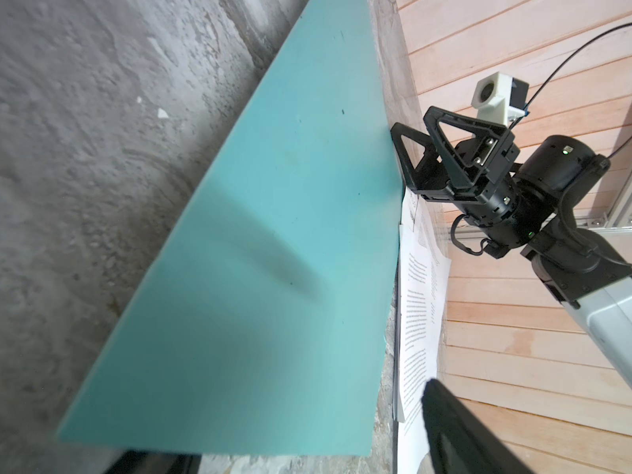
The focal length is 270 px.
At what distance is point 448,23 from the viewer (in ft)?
1.410

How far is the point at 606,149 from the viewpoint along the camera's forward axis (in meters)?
0.553

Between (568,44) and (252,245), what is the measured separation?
601 mm

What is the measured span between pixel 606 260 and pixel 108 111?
1.316 feet

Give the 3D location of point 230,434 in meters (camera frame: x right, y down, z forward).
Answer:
(-0.030, 0.065, 0.092)

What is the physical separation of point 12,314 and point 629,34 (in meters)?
0.701

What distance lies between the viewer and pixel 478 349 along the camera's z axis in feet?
2.305

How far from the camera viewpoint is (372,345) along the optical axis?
21.8 cm

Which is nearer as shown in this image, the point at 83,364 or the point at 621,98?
the point at 83,364

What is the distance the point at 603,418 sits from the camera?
0.548 m

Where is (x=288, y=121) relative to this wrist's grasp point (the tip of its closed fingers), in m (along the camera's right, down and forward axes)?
(-0.012, -0.106, 0.038)

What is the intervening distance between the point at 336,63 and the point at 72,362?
0.196 metres

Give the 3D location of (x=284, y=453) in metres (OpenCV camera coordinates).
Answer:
(-0.015, 0.096, 0.123)

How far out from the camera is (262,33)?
0.136 meters

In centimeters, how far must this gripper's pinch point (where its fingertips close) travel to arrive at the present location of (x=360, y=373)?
11.5

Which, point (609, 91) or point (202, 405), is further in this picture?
point (609, 91)

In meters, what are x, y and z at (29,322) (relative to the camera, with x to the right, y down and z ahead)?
(-0.068, 0.019, 0.062)

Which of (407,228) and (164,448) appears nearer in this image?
(164,448)

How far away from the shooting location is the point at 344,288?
6.82 inches

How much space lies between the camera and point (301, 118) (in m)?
0.140

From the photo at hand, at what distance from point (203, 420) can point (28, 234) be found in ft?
0.226

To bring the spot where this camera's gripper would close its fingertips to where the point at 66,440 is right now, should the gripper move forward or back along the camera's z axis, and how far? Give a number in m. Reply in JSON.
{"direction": "back", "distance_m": 0.033}

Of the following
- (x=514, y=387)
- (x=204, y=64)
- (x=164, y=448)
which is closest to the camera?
(x=164, y=448)

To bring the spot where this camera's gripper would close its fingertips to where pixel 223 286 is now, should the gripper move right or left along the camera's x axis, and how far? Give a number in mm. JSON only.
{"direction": "left", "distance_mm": 31}

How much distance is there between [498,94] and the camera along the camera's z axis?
11.54 inches

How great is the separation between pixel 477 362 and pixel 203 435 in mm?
804

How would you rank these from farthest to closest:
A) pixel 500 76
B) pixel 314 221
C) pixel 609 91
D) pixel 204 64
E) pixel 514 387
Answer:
pixel 514 387 > pixel 609 91 > pixel 500 76 > pixel 314 221 > pixel 204 64
